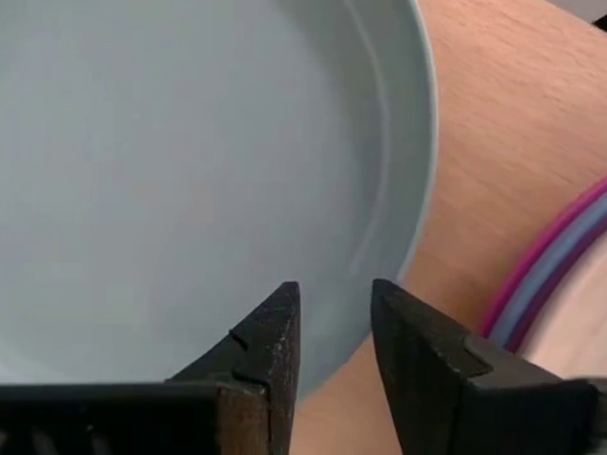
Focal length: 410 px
### At what distance from the camera does the teal plate at x=130, y=164 appear (inches)? Leave out the unit.
5.2

### Let me check the distance from the teal plate at x=130, y=164 to pixel x=149, y=291. (Unit: inches) Leave out the unit.
1.6

### How far away does pixel x=149, y=291 sit from the point where this was shot (inches)? Leave out the unit.
5.3

### Distance of pixel x=582, y=159 from the lens (inches)? Leave out the unit.
5.1

### What depth does the camera see pixel x=487, y=116 at (inches)? Leave out the unit.
5.1

### how far pixel x=24, y=335 from pixel x=487, y=116
(Unit: inches) Leave out the unit.
6.6

